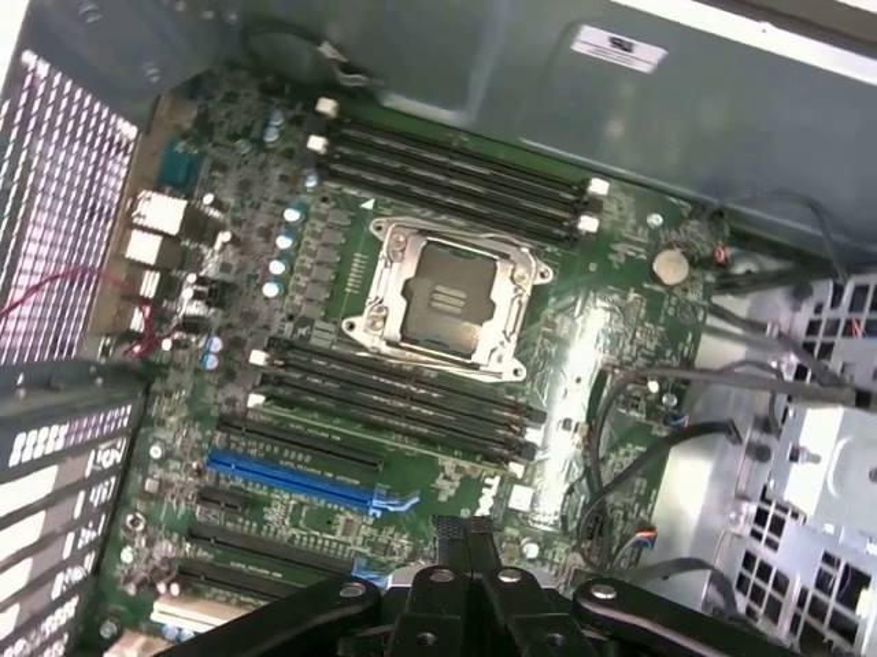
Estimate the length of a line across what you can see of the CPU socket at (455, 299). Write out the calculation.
Real size ≈ 8.3 cm
Endpoints: (374, 277), (522, 318)
Size in pixels = √((522 - 374)² + (318 - 277)²) = 154 px
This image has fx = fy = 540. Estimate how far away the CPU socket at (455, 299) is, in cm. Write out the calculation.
Depth = focal length × real size / size in pixels = 540 × 8.3 / 154 = 29.1 cm
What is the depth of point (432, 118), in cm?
29.6
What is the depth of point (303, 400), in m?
0.292
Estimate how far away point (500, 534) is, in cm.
29.9
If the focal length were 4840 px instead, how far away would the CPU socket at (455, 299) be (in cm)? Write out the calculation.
Depth = focal length × real size / size in pixels = 4840 × 8.3 / 154 = 260.9 cm
